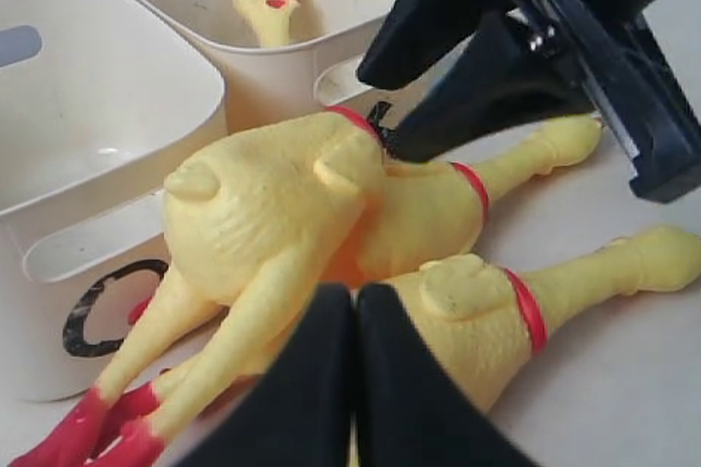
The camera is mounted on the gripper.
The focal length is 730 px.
Work out how far the gripper fingertips are from the red feet at column 67, row 448.
=> 231 millimetres
